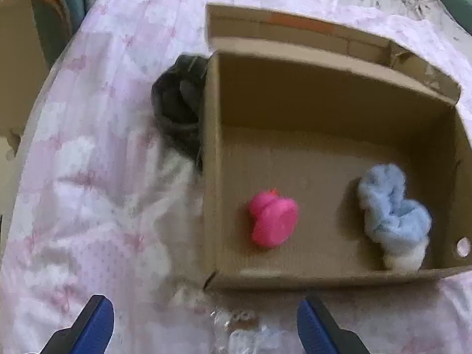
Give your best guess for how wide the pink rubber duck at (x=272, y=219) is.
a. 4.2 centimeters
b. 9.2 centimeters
a
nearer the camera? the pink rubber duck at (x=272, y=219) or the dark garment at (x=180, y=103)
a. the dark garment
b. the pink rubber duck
b
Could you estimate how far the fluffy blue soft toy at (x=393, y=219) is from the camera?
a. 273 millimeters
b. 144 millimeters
a
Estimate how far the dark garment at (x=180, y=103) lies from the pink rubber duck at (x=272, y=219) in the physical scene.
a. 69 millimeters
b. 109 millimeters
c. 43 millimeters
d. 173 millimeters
d
